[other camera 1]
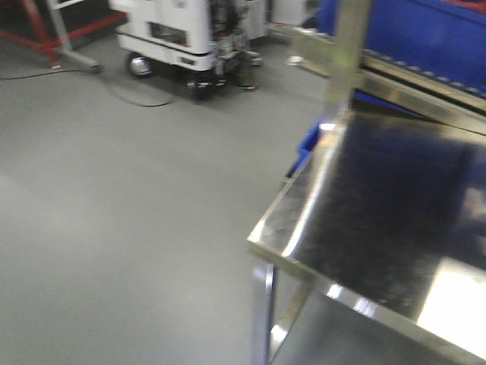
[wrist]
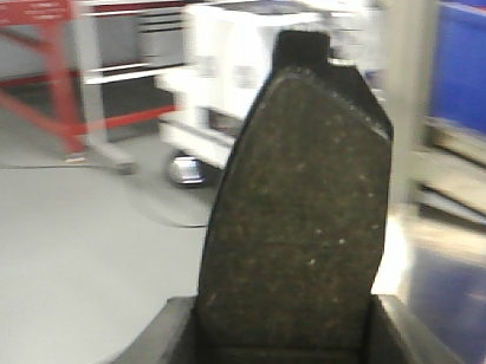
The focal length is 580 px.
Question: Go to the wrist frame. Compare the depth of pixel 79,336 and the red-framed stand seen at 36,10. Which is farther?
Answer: The red-framed stand seen at 36,10.

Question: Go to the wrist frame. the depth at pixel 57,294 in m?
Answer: 2.00 metres.

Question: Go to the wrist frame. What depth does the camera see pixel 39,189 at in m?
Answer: 2.78 metres.

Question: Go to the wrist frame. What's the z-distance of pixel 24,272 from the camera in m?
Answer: 2.13 metres.

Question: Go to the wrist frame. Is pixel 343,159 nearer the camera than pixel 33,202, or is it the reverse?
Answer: Pixel 343,159.

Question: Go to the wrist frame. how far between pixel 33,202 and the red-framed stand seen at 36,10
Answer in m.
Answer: 0.86 metres.

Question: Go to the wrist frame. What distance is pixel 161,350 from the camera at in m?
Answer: 0.10 metres.

